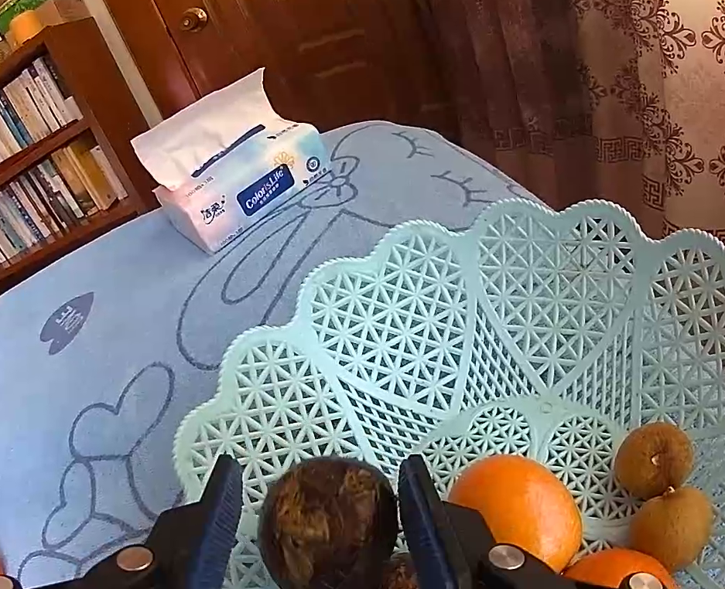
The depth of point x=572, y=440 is 16 cm.
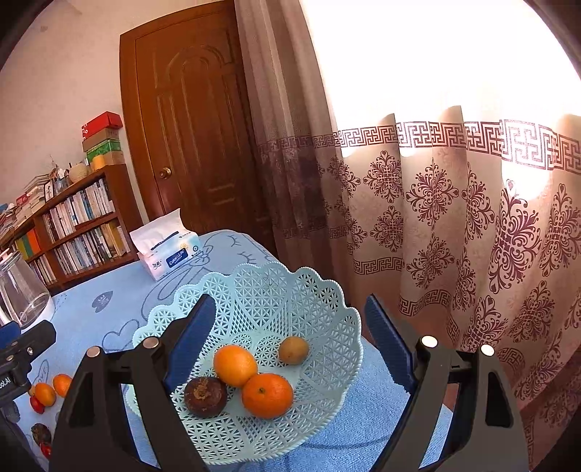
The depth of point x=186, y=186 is 123 cm.
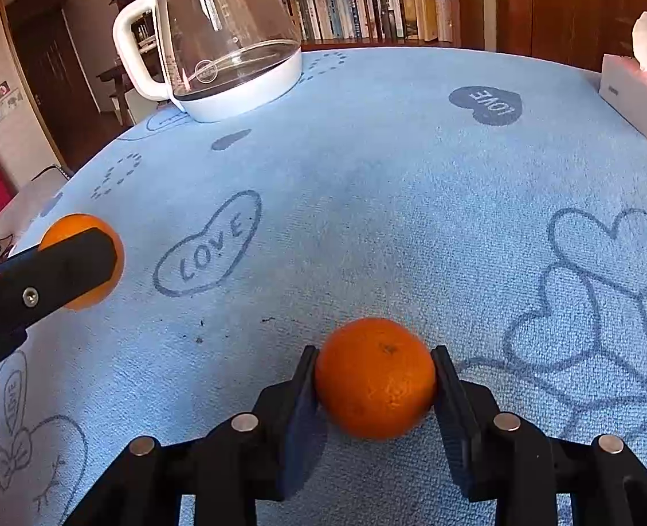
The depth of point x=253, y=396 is 13 cm.
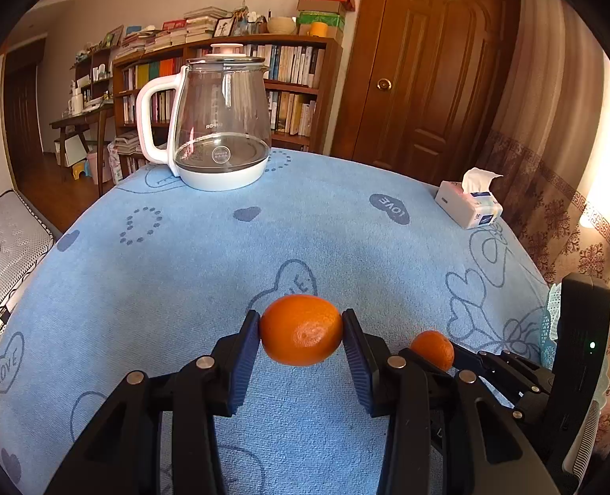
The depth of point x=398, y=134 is 114 cm.
